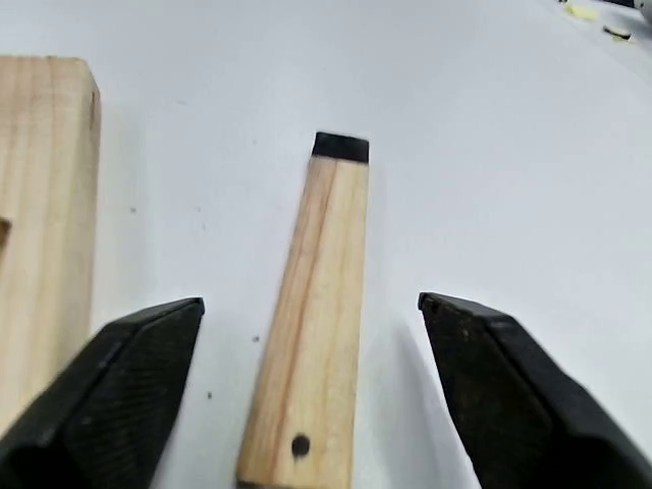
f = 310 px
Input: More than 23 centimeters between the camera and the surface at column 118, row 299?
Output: nope
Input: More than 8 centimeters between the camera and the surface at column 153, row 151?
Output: yep
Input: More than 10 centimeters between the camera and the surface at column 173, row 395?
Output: nope
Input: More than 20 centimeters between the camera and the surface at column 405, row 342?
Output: nope
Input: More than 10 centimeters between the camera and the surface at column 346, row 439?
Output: nope
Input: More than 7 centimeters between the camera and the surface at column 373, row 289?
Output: yep
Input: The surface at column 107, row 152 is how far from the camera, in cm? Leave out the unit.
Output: 13.5
